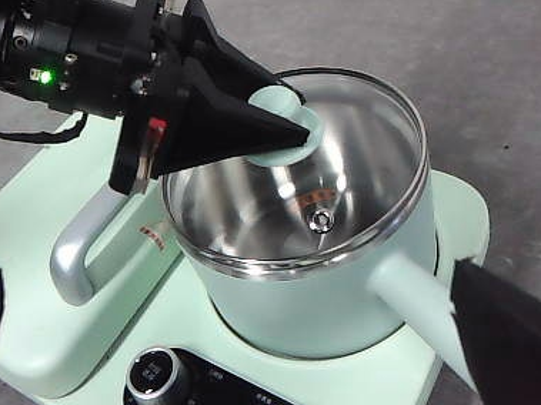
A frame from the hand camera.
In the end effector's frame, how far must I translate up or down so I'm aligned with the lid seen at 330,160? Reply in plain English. For the arm to point straight at the lid seen at 330,160, its up/down shift in gripper coordinates is 3.5 inches down.
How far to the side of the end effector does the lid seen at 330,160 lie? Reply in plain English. The horizontal offset in the image from the tool tip to the lid seen at 330,160 is 2.5 inches right.
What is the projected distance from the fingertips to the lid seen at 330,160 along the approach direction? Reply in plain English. In the pointing direction, the distance still to close between the jaws and the lid seen at 330,160 is 10.1 inches.
